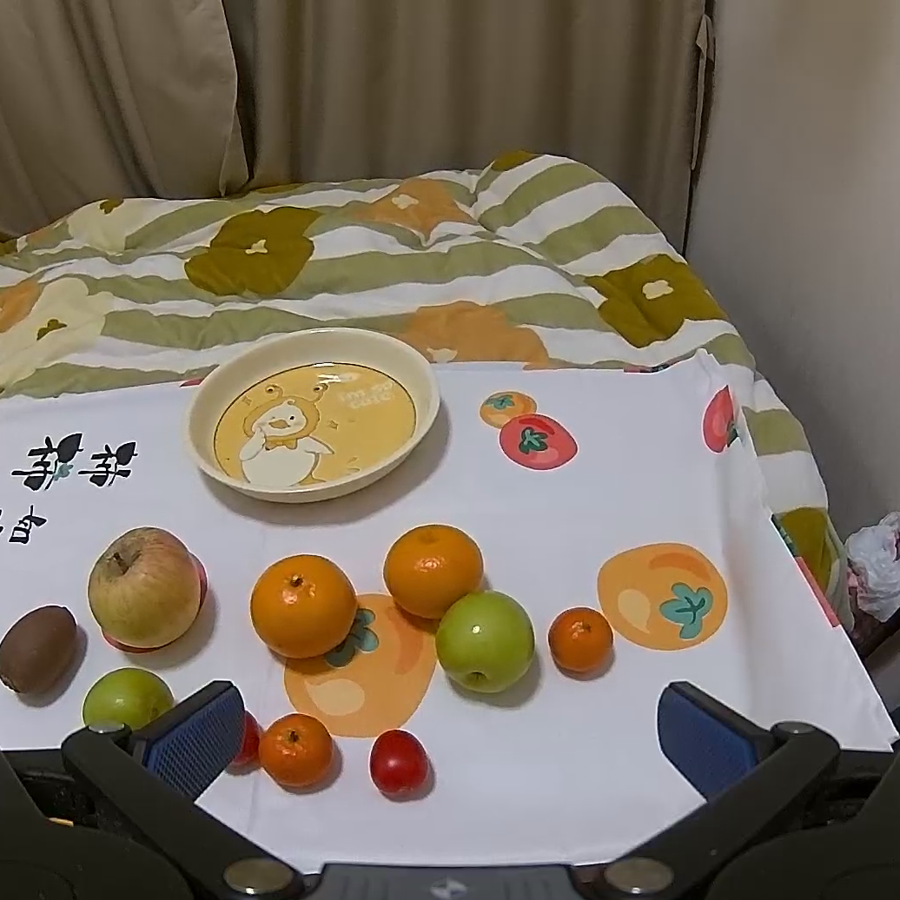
- closer: the striped flowered quilt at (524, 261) or the apple at (486, 641): apple
- the kiwi distance to camera (millimeters): 341
- the apple at (486, 641) est. width (millimeters): 53
